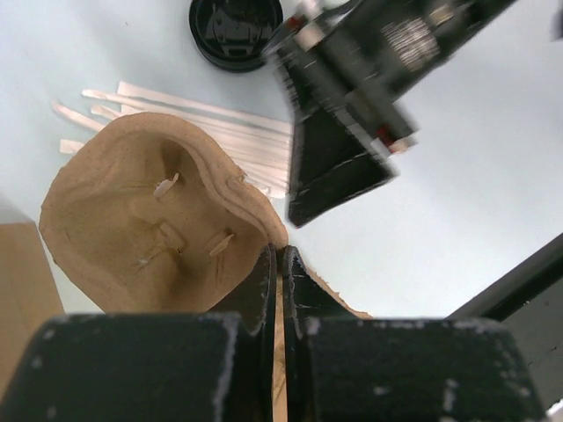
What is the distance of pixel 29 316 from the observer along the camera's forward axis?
0.309 m

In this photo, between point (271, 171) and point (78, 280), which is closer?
point (78, 280)

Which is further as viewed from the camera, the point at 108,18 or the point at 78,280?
the point at 108,18

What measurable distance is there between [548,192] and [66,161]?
542 mm

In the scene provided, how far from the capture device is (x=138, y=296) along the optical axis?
0.170m

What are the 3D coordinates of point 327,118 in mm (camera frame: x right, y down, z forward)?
(25, -55, 200)

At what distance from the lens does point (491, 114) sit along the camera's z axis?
1.284 ft

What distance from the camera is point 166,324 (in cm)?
3.5

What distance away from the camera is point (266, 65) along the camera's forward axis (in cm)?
36.8

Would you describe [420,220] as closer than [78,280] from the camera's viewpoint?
No

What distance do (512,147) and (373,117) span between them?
0.291 m

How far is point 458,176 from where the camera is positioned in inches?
15.39

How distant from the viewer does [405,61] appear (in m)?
0.181

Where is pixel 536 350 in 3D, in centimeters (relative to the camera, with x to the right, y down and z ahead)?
(29.6, 16.1, 40.0)

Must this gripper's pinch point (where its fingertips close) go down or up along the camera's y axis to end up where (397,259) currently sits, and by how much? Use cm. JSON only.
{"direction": "down", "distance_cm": 3.5}

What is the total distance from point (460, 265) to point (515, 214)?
89 mm

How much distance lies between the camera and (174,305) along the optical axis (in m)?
0.180

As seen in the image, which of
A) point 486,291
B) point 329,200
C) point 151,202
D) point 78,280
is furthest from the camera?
point 486,291

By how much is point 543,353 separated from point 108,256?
0.477m

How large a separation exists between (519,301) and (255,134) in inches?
14.35

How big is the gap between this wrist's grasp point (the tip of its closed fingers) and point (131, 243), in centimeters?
8.0

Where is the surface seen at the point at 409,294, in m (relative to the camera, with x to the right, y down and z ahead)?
(0.143, 0.092, 0.391)

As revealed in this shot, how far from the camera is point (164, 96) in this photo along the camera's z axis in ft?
1.177

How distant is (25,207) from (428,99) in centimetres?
45.1

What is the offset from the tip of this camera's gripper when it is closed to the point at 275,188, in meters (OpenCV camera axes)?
(-0.008, -0.045, 0.221)

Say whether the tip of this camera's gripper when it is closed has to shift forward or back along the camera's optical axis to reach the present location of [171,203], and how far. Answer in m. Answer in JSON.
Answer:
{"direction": "forward", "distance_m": 0.026}

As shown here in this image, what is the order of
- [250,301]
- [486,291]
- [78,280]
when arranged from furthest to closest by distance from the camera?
1. [486,291]
2. [78,280]
3. [250,301]
